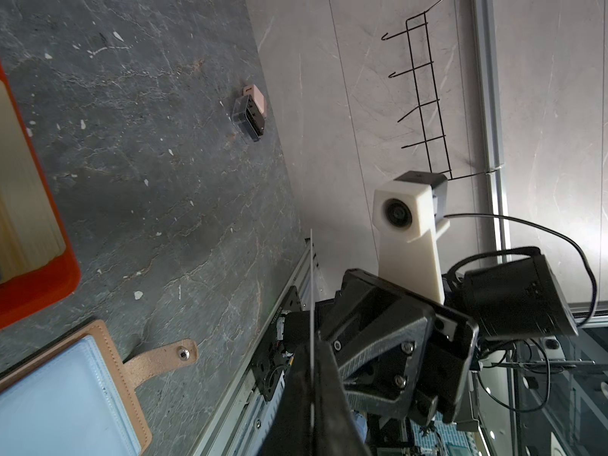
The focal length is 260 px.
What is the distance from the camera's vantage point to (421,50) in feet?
1.762

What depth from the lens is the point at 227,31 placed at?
44.8 cm

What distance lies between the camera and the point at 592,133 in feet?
1.655

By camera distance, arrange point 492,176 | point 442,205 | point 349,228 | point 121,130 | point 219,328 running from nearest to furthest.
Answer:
1. point 442,205
2. point 121,130
3. point 219,328
4. point 492,176
5. point 349,228

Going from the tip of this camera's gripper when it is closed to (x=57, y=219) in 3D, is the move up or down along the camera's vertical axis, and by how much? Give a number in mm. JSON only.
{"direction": "up", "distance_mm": 51}

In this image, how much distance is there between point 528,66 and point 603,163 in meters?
0.257

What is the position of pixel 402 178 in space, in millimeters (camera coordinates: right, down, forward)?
(67, -31, 168)

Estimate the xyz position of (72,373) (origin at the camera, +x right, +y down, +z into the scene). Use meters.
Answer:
(-0.147, 0.087, 0.174)

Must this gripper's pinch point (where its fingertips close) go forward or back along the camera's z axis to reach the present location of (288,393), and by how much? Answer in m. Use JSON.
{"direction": "back", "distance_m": 0.021}

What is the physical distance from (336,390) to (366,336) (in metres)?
0.080

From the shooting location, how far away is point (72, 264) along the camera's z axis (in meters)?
0.151

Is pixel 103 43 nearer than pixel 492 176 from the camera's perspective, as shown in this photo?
Yes

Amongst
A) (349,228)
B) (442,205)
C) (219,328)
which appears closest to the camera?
(442,205)

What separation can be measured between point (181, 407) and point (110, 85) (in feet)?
0.927

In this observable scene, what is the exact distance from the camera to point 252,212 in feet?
1.443

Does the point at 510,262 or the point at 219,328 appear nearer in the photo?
the point at 510,262

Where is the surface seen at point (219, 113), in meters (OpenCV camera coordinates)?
(-0.127, -0.164, 0.386)

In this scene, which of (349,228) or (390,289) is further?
(349,228)

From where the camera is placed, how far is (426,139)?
0.584m

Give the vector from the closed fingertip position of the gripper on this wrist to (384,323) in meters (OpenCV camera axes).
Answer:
(0.045, 0.006, 0.057)

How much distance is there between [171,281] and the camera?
0.859 feet

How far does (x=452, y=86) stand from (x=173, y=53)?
55.0cm

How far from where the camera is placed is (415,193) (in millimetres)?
146

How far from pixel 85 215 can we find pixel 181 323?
127 mm

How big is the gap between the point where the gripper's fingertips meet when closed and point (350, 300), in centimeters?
8.6

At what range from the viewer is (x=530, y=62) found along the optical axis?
1.624 feet

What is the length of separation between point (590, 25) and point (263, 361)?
2.724ft
